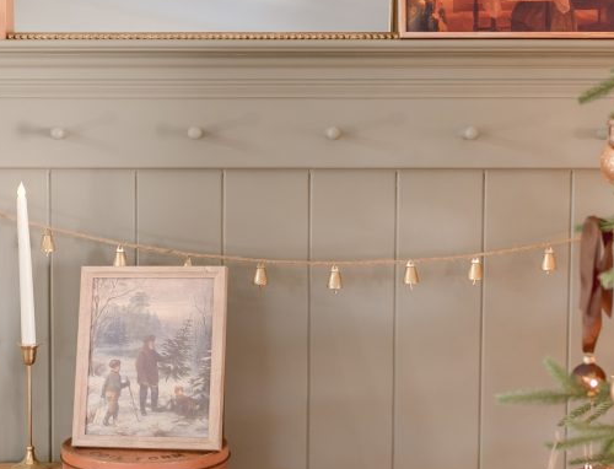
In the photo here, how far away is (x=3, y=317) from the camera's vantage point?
1.58 metres

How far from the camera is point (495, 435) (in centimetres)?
163

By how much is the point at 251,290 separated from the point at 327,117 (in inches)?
11.8

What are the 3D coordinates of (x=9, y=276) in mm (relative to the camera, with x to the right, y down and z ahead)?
(-477, 68, 1581)

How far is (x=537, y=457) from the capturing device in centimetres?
164

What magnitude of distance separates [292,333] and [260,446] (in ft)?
0.62

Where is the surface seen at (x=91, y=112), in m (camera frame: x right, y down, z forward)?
(-0.34, -0.19, 1.56)

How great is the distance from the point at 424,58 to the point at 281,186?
295mm

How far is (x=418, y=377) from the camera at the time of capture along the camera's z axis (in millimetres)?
1616

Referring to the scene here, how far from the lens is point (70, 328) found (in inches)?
62.4

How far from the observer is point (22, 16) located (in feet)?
5.11

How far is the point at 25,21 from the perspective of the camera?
156cm

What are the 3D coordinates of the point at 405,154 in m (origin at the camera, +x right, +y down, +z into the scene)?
(0.15, -0.13, 1.59)

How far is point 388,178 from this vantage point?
1.60 m

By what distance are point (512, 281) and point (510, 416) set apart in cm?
22

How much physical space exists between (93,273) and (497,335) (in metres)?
0.65

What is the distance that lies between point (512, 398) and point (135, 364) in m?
0.58

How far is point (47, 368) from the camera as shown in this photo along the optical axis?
1.58 metres
